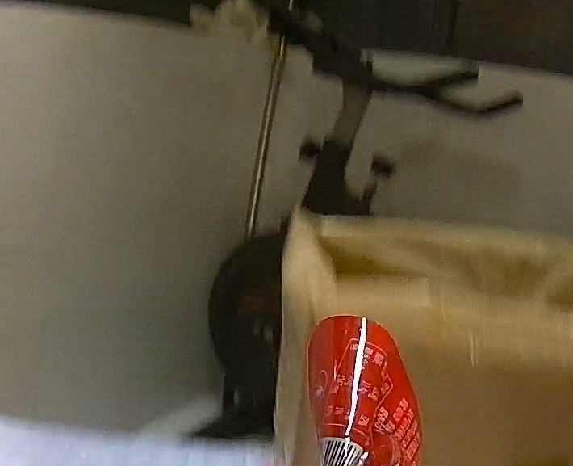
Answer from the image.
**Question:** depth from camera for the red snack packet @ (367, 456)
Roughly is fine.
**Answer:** ~5 in

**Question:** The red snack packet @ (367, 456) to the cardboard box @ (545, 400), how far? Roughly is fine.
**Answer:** ~6 in

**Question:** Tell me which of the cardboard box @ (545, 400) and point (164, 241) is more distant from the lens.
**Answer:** point (164, 241)

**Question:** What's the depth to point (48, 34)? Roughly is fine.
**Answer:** ~42 in

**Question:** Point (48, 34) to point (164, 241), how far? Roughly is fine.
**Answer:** ~22 in

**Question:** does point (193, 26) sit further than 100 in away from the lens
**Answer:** no

